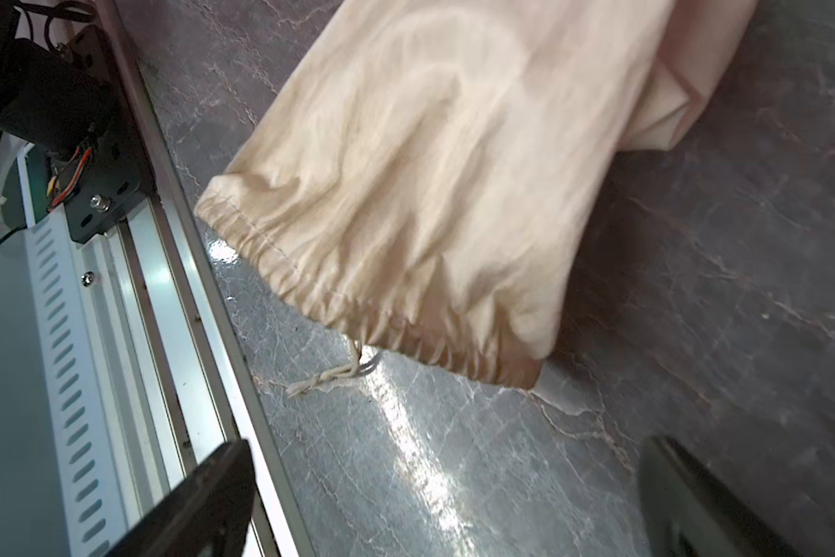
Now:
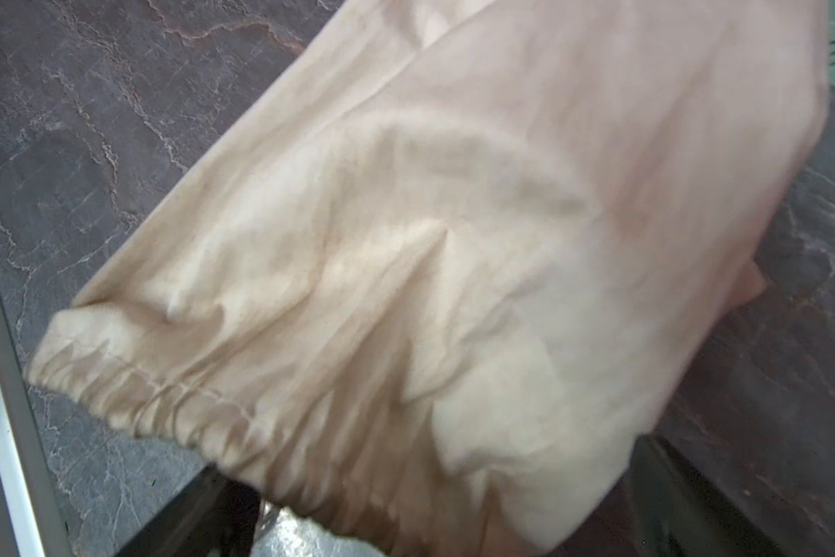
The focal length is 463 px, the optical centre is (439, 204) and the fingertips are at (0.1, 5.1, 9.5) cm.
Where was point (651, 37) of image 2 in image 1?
out of view
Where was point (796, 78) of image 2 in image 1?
out of view
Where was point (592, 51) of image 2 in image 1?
out of view
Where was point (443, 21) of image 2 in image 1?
out of view
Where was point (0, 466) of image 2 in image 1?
[205, 326]
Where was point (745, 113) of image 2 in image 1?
out of view
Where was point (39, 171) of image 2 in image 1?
[208, 135]
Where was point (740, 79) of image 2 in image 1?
out of view
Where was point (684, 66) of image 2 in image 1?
out of view
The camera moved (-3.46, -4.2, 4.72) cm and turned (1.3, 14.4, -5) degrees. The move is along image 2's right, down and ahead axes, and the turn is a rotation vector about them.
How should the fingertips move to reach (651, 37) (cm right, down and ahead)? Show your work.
Same point in image 1: out of view, so can't triangulate
Depth by eye ≈ 10.4 cm
Right of the camera ≈ 4.8 cm
Down from the camera ≈ -3.5 cm
From the fingertips = (right, down, depth) − fingertips = (4.8, -3.5, 10.4) − (0.1, 5.1, 9.5) = (4.7, -8.6, 0.9) cm
Between the fingers? no
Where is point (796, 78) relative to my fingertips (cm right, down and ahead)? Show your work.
Same point in image 1: out of view, so can't triangulate
Depth by eye ≈ 9.5 cm
Right of the camera ≈ 7.4 cm
Down from the camera ≈ -2.4 cm
From the fingertips = (right, down, depth) − fingertips = (7.4, -2.4, 9.5) − (0.1, 5.1, 9.5) = (7.3, -7.5, 0.0) cm
Between the fingers? no
